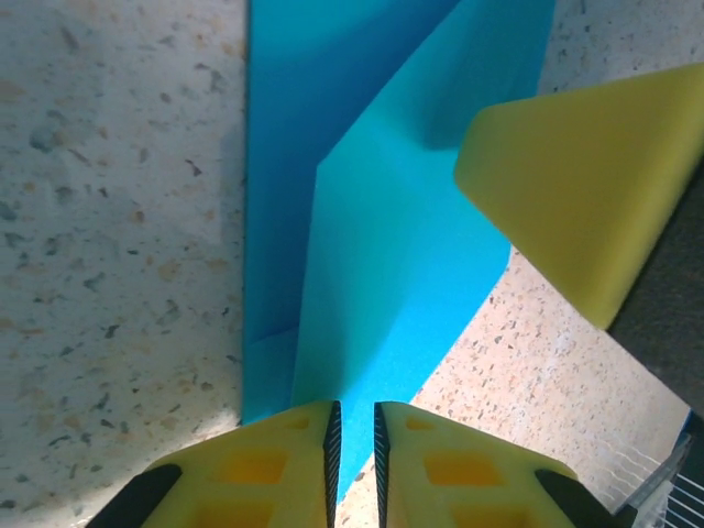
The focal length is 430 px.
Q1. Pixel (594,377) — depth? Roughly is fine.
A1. The depth is 25 cm.

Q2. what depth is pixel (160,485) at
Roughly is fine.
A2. The depth is 6 cm.

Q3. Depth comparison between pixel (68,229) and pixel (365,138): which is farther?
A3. The farther one is pixel (365,138).

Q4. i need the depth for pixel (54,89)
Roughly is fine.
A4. The depth is 6 cm.

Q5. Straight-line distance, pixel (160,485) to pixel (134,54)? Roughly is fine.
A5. Approximately 6 cm.

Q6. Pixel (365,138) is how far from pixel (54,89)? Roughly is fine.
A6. approx 6 cm

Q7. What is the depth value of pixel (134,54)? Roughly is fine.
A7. 6 cm or so.

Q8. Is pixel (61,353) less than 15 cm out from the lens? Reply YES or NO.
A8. YES

